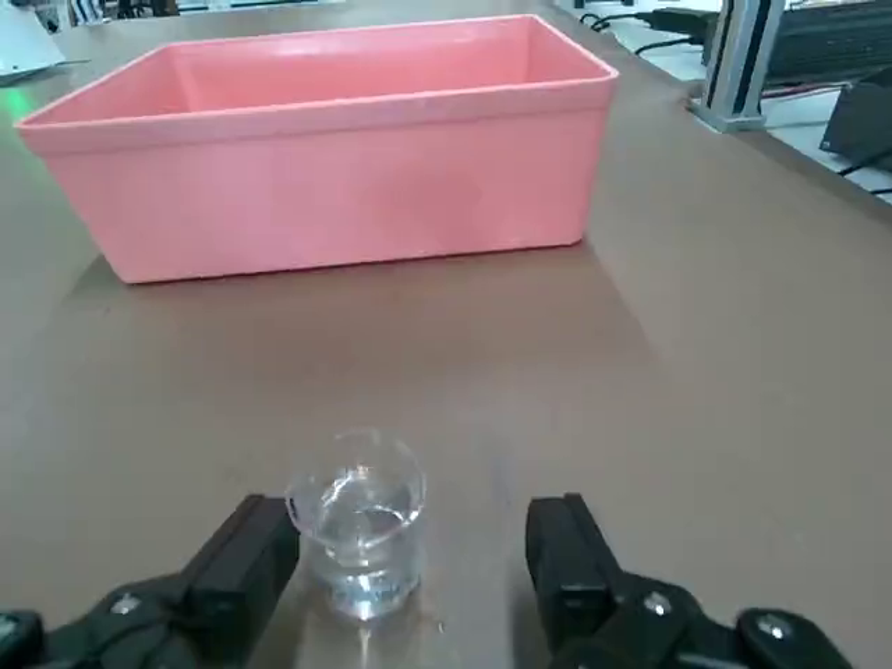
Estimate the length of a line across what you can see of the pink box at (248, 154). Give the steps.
True size ≈ 30.1 cm
Opposite edges: (51, 172), (604, 124)
Size in pixels = √((604 − 51)² + (172 − 124)²) = 555 px
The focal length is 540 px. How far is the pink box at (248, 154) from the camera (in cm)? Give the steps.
Distance = focal length × true size ÷ size in pixels = 540 × 30.1 ÷ 555 = 29.3 cm
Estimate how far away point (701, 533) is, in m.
0.188
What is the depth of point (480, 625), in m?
0.168
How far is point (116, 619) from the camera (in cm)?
8.9
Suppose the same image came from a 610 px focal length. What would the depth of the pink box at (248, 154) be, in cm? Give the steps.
Distance = focal length × true size ÷ size in pixels = 610 × 30.1 ÷ 555 = 33.1 cm
